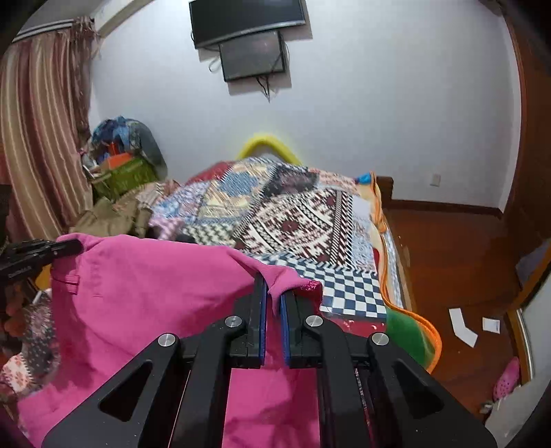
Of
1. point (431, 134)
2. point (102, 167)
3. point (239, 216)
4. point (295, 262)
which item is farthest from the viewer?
point (102, 167)

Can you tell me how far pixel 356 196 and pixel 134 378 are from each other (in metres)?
0.53

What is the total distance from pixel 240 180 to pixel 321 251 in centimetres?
38.5

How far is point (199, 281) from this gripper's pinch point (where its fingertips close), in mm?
66

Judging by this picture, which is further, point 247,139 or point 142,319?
point 247,139

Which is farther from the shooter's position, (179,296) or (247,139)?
(247,139)

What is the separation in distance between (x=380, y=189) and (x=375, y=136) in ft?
2.17

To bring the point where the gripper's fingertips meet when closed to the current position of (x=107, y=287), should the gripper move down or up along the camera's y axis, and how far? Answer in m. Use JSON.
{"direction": "down", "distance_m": 0.025}

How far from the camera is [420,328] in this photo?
0.21 meters

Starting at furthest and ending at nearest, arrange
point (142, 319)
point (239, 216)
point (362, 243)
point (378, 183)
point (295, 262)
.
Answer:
1. point (378, 183)
2. point (239, 216)
3. point (362, 243)
4. point (295, 262)
5. point (142, 319)

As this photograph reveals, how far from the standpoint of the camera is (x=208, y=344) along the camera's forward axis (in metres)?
0.07

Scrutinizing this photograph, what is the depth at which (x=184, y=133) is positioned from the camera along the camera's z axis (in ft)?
4.64

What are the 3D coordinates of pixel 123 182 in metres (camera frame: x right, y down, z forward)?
(-1.095, -0.349, 1.303)

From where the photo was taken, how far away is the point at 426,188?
1251mm

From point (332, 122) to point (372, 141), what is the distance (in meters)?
0.29

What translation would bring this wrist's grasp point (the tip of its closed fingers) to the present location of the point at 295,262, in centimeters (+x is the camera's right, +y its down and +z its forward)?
(4.1, 1.7, 20.8)

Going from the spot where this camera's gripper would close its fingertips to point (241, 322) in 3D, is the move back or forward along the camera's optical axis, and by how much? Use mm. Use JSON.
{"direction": "back", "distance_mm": 49}

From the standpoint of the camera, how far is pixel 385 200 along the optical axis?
2.444ft

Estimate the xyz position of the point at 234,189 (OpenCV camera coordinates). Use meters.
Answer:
(-0.104, -0.116, 0.614)

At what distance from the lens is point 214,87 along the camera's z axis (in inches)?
46.03

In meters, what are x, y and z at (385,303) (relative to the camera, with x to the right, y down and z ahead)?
(0.166, 0.106, 0.261)

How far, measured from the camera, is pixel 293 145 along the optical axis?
132.8 cm

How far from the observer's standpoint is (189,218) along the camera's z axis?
555mm

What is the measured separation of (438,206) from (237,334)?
180.0 cm

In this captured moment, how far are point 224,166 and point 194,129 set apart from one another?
91.9 cm

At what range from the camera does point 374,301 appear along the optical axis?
262 mm

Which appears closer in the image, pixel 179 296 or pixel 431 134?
pixel 179 296
